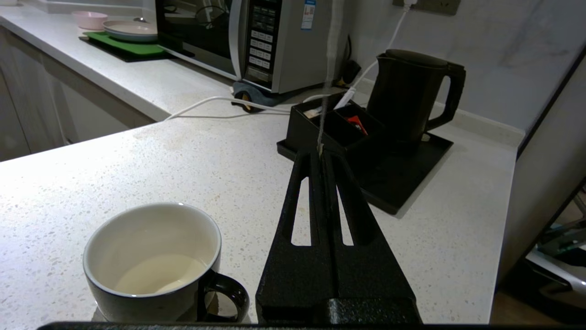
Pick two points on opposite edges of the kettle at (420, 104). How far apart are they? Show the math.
Real size ≈ 18.0 cm
Endpoints: (370, 94), (454, 112)
Size in the image = √((454 - 370)² + (112 - 94)²) = 86 px
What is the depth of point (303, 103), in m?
0.523
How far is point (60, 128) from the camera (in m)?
1.177
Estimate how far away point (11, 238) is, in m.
0.311
